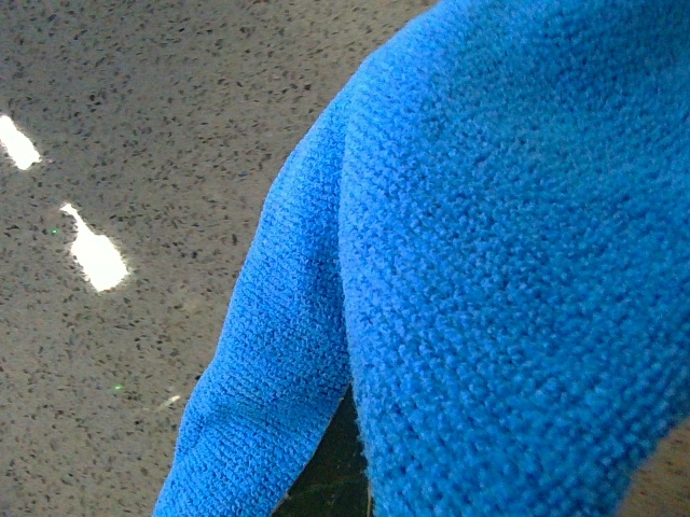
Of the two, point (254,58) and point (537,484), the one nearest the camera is point (537,484).
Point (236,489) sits 3.9in from the camera.
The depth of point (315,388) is 4.0in.
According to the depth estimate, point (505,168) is 2.6in from the camera.
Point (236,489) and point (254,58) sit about 6.4in from each other.
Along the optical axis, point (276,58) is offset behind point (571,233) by 4.6in.
